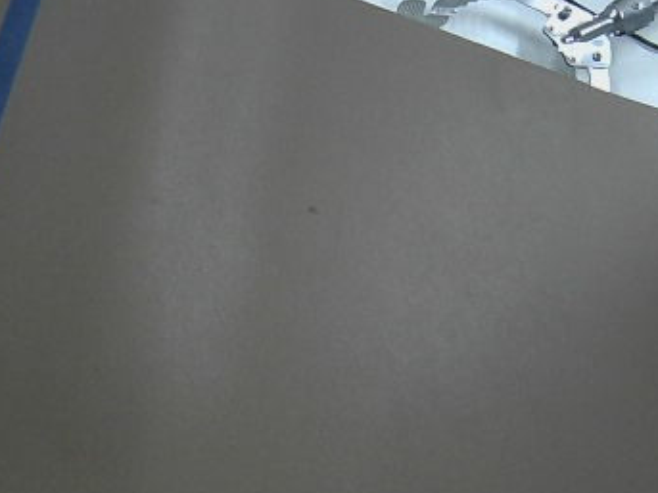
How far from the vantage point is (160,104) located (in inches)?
13.64

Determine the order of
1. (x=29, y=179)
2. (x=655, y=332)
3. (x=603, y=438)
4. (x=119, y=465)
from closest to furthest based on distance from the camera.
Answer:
(x=119, y=465) < (x=29, y=179) < (x=603, y=438) < (x=655, y=332)

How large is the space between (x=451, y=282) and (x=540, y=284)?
42 mm

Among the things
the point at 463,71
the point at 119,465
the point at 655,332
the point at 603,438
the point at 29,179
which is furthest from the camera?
the point at 463,71

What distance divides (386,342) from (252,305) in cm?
5.2

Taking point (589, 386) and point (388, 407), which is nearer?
point (388, 407)

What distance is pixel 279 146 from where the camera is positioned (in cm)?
35.7

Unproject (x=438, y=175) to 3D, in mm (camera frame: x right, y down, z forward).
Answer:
(46, -30, 379)

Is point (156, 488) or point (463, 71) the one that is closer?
point (156, 488)

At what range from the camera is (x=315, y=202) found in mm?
350

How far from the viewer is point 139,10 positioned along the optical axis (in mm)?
364

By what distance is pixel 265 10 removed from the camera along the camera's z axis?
1.270ft

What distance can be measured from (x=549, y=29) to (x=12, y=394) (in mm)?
435

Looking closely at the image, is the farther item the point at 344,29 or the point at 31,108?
the point at 344,29

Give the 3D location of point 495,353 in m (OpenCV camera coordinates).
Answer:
(0.066, 0.042, 0.346)

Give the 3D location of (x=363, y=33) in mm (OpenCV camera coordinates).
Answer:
(16, -94, 401)

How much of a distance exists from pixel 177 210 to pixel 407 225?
93 millimetres

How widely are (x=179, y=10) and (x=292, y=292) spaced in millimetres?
128

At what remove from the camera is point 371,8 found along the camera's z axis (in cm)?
40.9

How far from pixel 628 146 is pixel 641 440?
0.15m

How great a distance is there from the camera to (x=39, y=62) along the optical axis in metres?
0.34

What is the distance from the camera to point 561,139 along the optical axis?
1.356 ft

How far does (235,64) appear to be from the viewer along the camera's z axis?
0.37 meters
